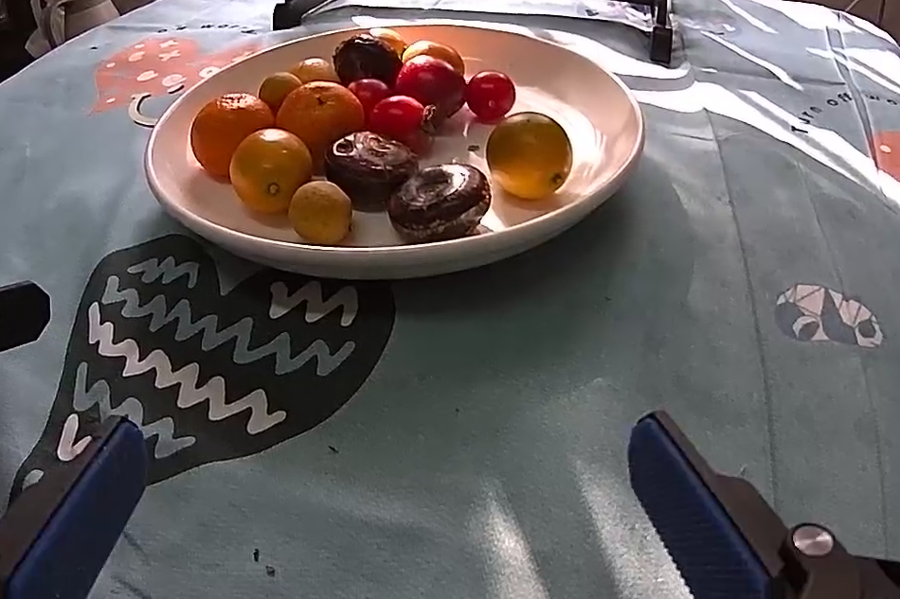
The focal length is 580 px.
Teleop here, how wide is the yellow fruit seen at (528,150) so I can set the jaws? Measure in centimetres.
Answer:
3.8 cm
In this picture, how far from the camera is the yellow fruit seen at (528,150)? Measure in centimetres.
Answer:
24.4 cm
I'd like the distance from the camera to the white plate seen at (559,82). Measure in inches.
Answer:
13.4 in
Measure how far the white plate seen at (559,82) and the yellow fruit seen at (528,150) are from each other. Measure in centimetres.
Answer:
12.2 cm
